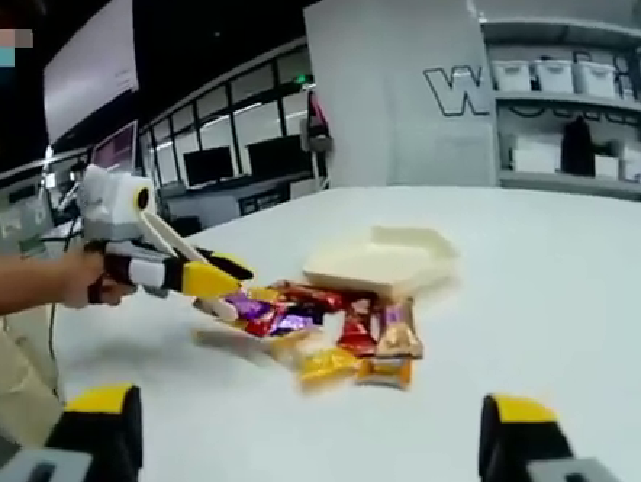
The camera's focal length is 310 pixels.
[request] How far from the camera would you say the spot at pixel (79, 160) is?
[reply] Roughly 380.8 cm.
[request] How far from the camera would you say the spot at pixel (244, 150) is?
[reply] Roughly 382.5 cm.
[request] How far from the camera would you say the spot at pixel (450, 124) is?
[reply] Roughly 225.3 cm.
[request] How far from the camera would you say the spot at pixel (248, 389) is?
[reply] Roughly 21.4 cm.
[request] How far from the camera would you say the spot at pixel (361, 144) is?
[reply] Roughly 255.8 cm.
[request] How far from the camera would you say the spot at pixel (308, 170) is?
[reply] Roughly 286.2 cm.
